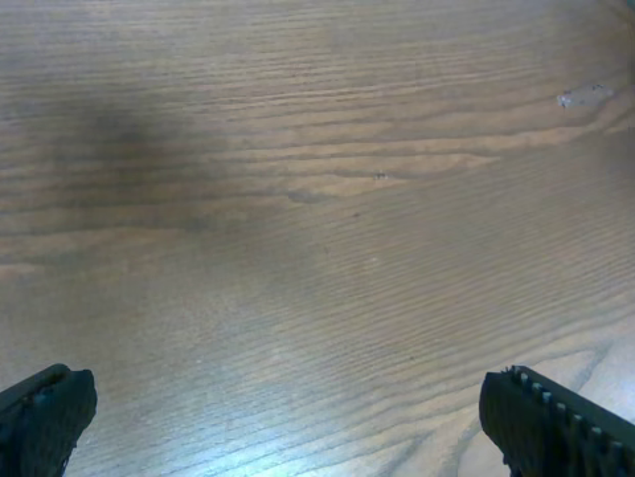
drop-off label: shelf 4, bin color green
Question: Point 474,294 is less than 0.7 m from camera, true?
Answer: yes

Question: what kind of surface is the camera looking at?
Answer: a brown wood-grain surface

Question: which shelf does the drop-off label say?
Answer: shelf 4

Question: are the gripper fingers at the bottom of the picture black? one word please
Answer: yes

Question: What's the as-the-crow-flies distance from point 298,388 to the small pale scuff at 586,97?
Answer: about 0.420 m

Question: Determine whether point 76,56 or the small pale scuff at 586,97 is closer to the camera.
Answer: point 76,56

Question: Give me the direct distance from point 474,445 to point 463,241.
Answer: about 0.153 m

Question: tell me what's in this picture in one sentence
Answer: a mostly bare brown wooden surface with visible grain and a few small marks, with two dark ridged gripper fingertips poking in at the bottom corners.

